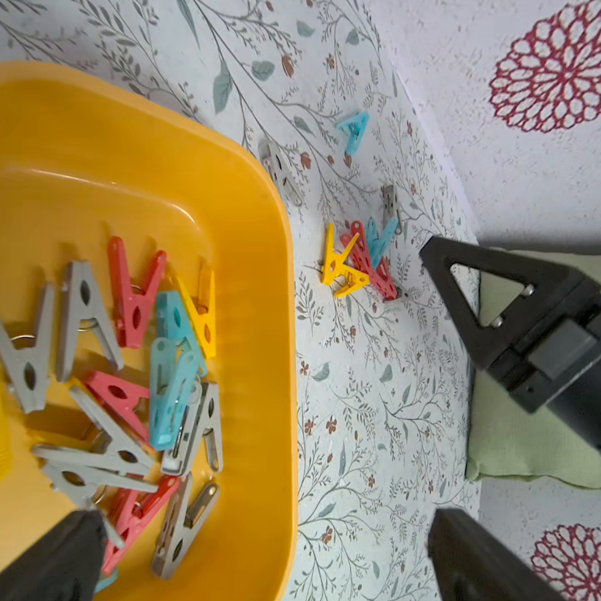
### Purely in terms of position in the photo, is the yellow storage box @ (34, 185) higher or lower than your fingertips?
In the photo, the yellow storage box @ (34, 185) appears higher than the fingertips.

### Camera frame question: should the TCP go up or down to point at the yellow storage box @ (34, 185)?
The answer is up.

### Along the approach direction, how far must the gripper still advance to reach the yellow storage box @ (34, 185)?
Still 12.1 cm.

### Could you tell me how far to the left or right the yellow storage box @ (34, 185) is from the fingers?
I'd say 11.4 cm left.

